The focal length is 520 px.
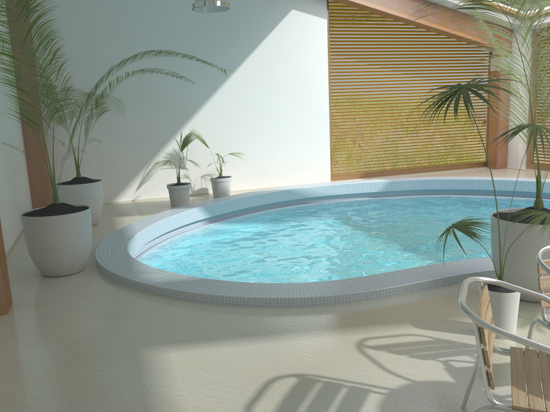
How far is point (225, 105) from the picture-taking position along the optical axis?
389 inches

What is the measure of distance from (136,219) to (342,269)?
11.6 feet

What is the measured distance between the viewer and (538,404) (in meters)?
2.04

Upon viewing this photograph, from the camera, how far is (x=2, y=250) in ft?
14.1

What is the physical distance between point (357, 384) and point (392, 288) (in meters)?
1.45

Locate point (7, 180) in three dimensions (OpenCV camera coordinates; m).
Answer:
(-3.46, -0.32, 6.69)

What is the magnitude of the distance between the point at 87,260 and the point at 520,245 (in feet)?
13.3

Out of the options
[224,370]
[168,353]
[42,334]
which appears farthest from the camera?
[42,334]

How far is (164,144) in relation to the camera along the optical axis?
9616mm

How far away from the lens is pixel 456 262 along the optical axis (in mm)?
4822

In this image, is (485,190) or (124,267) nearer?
(124,267)

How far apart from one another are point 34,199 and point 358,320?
6.86 meters

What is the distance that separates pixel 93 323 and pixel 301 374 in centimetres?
179

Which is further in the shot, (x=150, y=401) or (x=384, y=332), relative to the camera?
(x=384, y=332)

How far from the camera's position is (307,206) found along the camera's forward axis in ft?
32.1

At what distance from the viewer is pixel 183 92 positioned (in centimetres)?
958

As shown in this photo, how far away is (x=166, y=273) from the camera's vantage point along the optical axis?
486 centimetres

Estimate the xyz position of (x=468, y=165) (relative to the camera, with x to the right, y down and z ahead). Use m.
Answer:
(4.54, -0.94, 12.14)

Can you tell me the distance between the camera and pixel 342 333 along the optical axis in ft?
11.8

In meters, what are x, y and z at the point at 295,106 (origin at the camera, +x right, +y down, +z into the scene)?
(0.41, -1.98, 10.34)

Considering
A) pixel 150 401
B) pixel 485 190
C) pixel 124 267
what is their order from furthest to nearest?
pixel 485 190
pixel 124 267
pixel 150 401

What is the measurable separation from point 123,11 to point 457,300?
7615mm

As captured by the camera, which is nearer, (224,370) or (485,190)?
(224,370)
